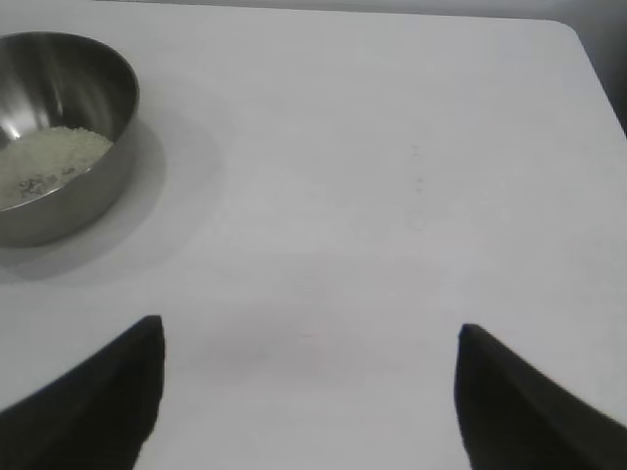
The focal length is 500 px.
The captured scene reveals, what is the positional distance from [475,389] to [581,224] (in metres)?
0.363

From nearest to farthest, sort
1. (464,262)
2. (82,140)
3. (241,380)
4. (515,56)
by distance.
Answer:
(241,380) < (464,262) < (82,140) < (515,56)

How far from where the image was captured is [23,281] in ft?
1.243

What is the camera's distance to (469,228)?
40.9 cm

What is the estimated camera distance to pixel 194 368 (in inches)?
13.26

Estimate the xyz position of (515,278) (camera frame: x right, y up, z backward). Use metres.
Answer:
(0.150, -0.041, -0.380)

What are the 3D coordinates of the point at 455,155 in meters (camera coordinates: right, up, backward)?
(0.127, 0.063, -0.461)

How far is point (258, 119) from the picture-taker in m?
0.492

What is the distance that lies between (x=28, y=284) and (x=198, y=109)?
224 mm

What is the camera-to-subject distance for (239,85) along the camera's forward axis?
1.722 feet

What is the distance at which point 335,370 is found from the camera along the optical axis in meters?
0.336

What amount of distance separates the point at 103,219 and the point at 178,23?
0.975 ft

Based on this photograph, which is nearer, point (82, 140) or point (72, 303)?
point (72, 303)

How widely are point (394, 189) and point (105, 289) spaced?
245 mm

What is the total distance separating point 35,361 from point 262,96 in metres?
0.313

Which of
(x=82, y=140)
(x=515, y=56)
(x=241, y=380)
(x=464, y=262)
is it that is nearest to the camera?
(x=241, y=380)

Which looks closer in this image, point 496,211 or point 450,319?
point 450,319

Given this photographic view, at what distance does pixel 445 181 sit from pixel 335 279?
0.462ft

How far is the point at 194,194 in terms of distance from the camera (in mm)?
432

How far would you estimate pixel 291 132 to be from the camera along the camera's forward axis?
481mm

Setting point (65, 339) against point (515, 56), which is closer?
point (65, 339)

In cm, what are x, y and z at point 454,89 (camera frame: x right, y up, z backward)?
(14.1, 13.9, -52.0)

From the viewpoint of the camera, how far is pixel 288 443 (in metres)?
0.307
